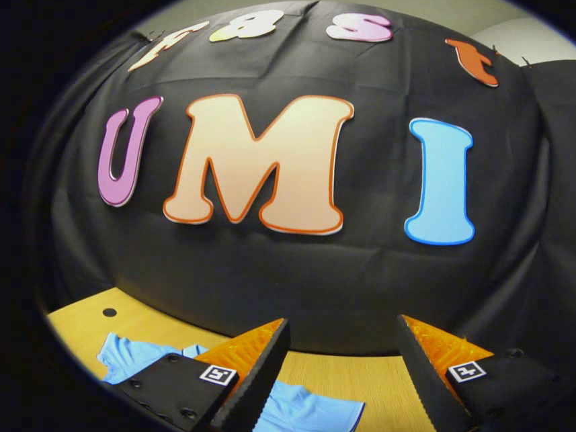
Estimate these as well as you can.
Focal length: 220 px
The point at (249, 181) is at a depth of 14.9 inches.
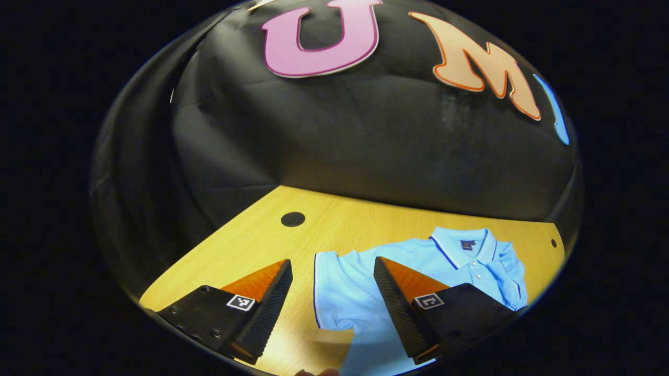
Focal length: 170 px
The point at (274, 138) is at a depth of 14.1 inches.
